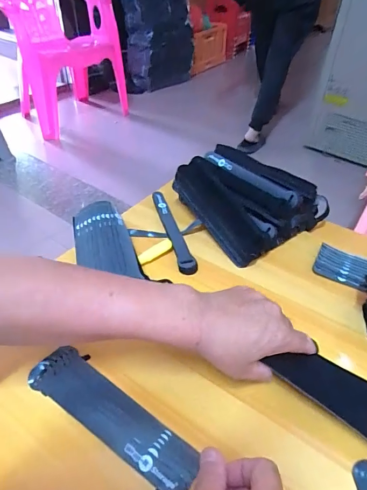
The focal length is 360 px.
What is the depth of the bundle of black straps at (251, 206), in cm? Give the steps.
Opposite edges: (216, 144), (294, 236)
Actual size ≈ 20.3 cm
Apparent size = √((294 − 216)² + (236 − 144)²) = 121 px
Depth = focal length × actual size / apparent size = 360 × 20.3 / 121 = 60.4 cm
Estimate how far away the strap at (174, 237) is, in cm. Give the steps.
Opposite edges: (159, 191), (191, 275)
Actual size ≈ 14.6 cm
Apparent size = √((191 − 159)² + (275 − 191)²) = 90 px
Depth = focal length × actual size / apparent size = 360 × 14.6 / 90 = 58.4 cm
